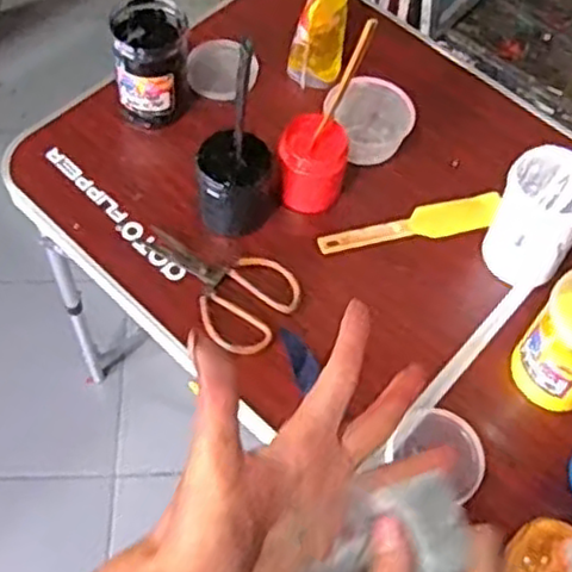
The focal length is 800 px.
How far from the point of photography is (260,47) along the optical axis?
110.2cm

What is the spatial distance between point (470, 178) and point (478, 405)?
29.7cm

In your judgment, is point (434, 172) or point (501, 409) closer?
point (501, 409)

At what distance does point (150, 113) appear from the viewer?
39.94 inches

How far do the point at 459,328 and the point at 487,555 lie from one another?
1.922 ft

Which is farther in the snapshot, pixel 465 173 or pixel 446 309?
pixel 465 173

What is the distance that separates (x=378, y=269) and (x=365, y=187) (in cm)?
11.8

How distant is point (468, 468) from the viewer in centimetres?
83.7

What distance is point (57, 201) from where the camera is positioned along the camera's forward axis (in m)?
0.997

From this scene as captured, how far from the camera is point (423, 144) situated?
1.055 m

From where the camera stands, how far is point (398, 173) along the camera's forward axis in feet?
3.397

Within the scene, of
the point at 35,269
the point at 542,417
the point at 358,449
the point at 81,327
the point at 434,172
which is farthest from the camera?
the point at 35,269

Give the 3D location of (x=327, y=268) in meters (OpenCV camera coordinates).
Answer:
(0.049, -0.022, 0.964)

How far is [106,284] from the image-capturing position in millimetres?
987

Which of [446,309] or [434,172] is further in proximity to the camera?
[434,172]

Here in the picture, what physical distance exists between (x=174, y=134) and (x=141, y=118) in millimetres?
55

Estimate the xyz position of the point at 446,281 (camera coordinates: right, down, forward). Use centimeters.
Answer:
(19.0, -0.7, 96.0)

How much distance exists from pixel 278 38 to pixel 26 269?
0.890 m

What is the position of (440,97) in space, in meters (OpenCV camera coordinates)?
(0.214, -0.262, 1.092)

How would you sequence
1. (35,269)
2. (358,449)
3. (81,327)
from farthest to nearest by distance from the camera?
1. (35,269)
2. (81,327)
3. (358,449)

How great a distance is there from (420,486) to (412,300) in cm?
57.8

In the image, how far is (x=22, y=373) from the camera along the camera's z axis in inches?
64.21

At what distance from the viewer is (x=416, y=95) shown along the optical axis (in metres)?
1.086
